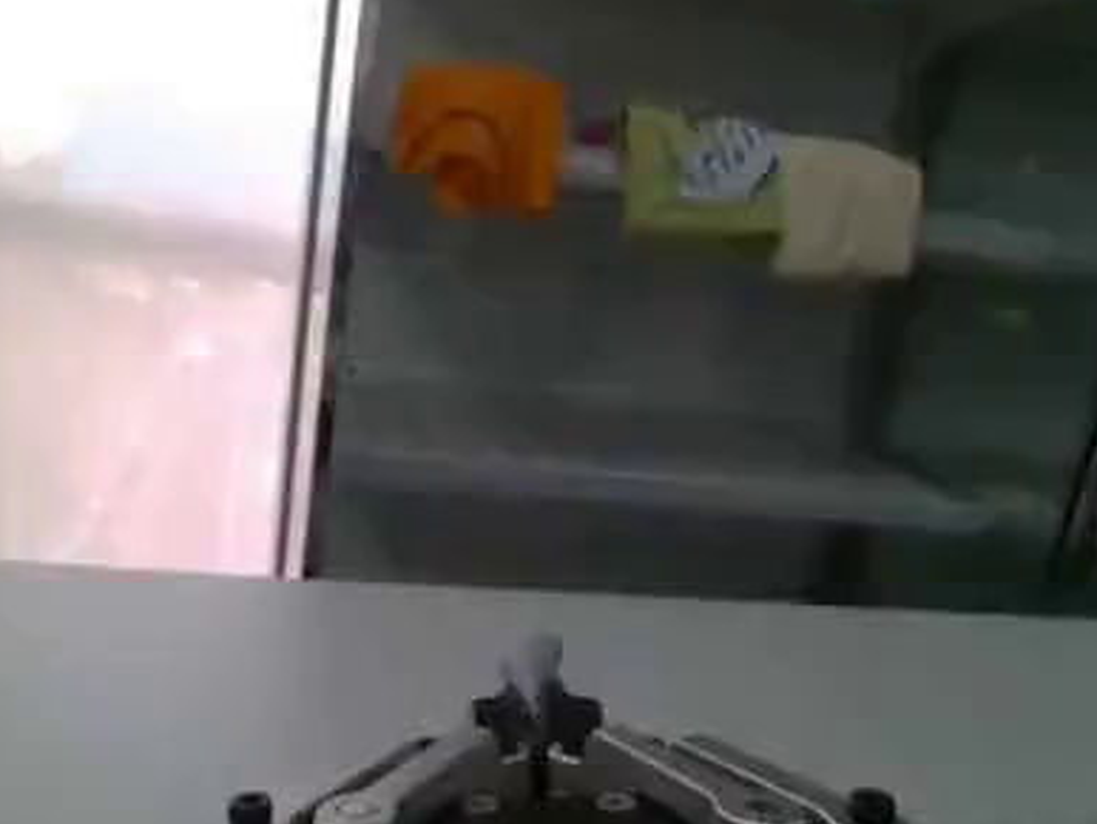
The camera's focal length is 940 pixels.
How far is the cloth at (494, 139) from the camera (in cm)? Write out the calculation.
Real size ≈ 18.2 cm
Endpoints: (393, 139), (564, 139)
Apparent size = 564 - 393 = 171 px
Distance = focal length * real size / apparent size = 940 * 18.2 / 171 = 100.0 cm
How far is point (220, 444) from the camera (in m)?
1.614
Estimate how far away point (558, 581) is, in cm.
154.1
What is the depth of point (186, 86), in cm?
144.4
